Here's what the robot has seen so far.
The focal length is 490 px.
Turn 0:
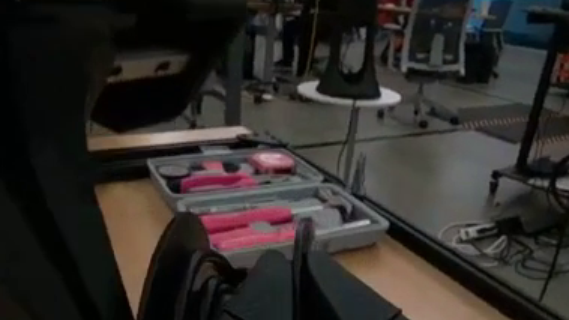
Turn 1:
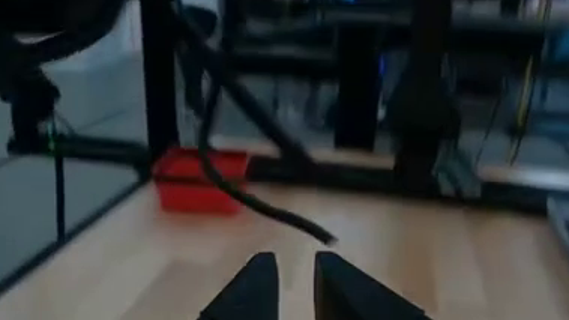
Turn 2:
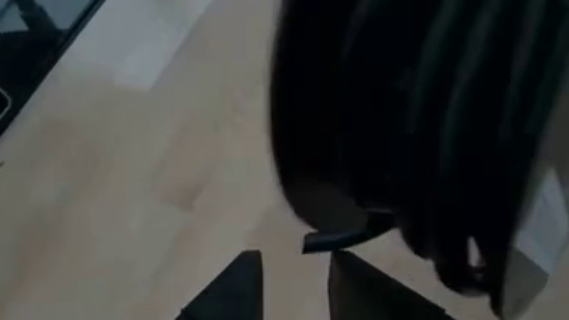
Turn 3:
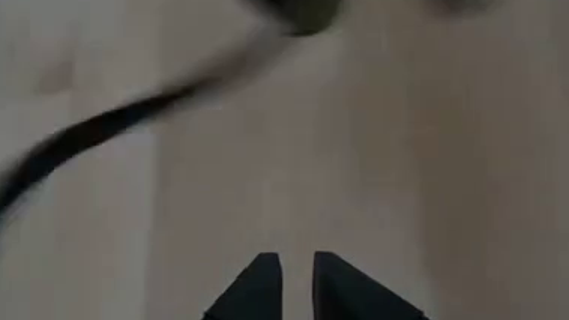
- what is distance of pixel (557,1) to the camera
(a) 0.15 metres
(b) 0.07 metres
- (a)
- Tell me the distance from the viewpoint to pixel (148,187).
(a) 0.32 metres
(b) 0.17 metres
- (b)
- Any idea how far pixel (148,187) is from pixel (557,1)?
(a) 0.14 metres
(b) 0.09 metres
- (a)
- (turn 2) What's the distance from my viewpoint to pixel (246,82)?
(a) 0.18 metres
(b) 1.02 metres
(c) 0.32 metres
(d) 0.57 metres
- (c)
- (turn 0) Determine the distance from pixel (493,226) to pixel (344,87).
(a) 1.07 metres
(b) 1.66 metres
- (a)
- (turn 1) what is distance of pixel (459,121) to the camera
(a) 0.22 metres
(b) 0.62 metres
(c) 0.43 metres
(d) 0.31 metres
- (b)
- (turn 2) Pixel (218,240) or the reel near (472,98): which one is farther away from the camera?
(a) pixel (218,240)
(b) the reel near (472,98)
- (a)
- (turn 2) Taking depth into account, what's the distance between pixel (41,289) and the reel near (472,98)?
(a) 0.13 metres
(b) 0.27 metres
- (b)
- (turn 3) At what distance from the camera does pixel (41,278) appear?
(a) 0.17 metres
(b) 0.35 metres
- (a)
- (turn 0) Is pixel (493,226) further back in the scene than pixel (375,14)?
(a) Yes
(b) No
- (a)
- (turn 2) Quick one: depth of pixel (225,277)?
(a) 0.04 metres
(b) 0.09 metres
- (b)
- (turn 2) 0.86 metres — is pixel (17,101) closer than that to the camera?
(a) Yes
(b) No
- (a)
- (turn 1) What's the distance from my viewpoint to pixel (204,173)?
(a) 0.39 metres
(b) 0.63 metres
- (b)
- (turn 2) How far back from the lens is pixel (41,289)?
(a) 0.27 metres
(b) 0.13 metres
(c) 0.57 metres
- (a)
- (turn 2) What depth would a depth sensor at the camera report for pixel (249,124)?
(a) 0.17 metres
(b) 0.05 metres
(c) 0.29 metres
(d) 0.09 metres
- (c)
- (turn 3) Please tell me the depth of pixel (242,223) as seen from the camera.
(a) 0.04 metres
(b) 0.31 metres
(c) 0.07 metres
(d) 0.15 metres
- (d)
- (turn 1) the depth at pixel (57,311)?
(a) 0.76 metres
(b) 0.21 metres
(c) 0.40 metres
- (c)
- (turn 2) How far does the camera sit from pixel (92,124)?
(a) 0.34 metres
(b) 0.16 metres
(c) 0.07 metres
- (a)
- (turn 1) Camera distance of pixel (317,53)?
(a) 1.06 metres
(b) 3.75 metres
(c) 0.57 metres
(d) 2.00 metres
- (a)
